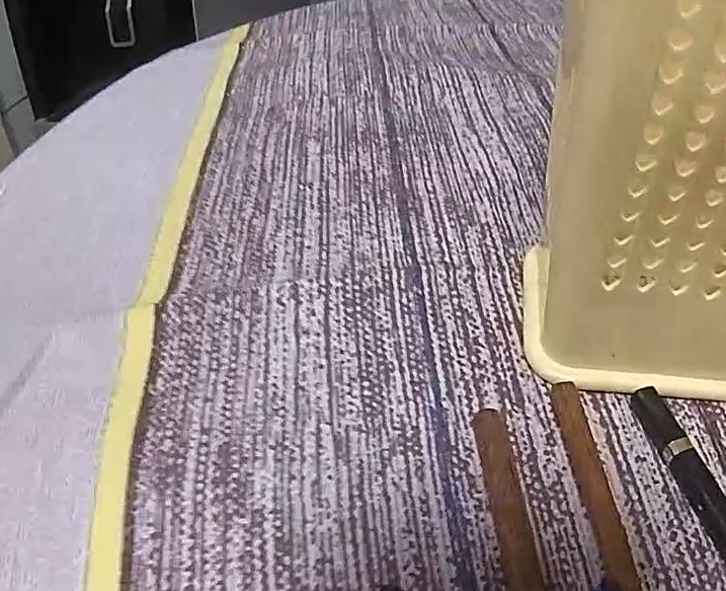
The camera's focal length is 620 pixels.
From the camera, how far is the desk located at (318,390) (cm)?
17.2 centimetres

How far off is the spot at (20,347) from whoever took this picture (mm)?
201 millimetres

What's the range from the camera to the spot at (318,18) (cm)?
42.3 centimetres

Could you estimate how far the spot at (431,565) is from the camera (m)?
0.130 metres

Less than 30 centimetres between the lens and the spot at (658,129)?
Yep

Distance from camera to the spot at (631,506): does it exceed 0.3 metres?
Nope

